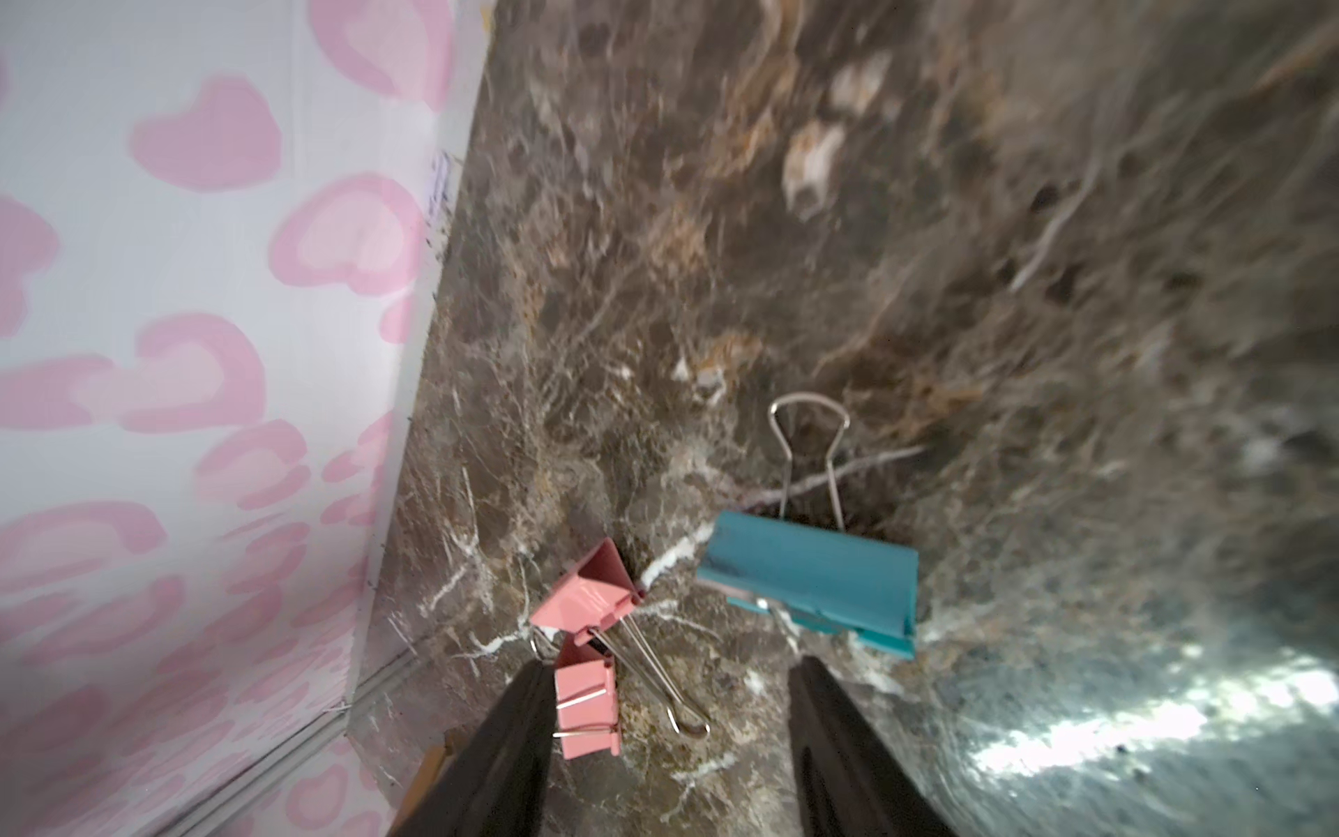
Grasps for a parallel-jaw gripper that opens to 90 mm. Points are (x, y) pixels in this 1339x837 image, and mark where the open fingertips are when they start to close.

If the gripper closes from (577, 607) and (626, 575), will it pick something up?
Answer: No

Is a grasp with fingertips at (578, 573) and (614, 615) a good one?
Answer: No

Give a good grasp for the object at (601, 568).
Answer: [[554, 548], [640, 644]]

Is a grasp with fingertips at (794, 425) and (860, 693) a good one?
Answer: Yes

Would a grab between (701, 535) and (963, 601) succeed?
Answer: Yes

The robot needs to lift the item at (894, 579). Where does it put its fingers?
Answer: [[811, 640], [812, 485]]

